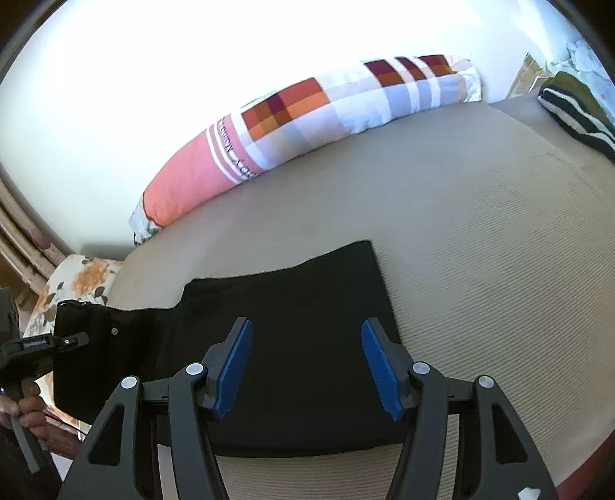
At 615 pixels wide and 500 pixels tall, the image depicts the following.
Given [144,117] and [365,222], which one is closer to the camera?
[365,222]

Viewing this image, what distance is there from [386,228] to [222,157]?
37.5 centimetres

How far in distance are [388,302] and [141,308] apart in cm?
48.2

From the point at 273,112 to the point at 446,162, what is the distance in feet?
1.071

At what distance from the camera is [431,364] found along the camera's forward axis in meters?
0.161

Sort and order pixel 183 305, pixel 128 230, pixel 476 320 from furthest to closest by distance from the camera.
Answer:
1. pixel 128 230
2. pixel 183 305
3. pixel 476 320

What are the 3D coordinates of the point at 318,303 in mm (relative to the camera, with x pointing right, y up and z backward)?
(13, -43, -245)

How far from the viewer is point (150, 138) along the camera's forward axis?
0.475 meters

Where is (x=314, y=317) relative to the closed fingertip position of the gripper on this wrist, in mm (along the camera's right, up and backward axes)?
(7, -20, -107)

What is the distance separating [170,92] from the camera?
396 millimetres

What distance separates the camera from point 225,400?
2.76 inches

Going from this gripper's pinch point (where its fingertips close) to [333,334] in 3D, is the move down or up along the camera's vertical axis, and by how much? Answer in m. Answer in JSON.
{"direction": "down", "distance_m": 0.032}

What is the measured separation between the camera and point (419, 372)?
72mm

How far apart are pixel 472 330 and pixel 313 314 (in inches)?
6.10

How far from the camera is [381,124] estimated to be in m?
0.422

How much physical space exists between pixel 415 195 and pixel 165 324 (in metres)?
0.416

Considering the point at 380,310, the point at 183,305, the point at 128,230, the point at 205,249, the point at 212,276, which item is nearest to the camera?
the point at 380,310

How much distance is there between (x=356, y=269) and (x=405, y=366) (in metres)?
0.173

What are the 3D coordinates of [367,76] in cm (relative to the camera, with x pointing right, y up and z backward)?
(11.7, 35.4, -34.2)

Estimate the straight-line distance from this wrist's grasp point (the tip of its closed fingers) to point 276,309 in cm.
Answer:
14.0

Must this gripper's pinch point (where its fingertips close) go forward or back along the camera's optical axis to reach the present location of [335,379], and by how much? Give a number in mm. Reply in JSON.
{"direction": "forward", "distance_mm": 60}

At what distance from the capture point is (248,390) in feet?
0.709

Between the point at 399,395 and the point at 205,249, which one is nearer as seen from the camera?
the point at 399,395

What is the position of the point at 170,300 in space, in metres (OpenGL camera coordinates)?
(-0.246, -0.070, -0.377)

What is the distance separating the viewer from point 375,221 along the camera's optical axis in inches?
11.09

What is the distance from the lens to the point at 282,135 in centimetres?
41.6
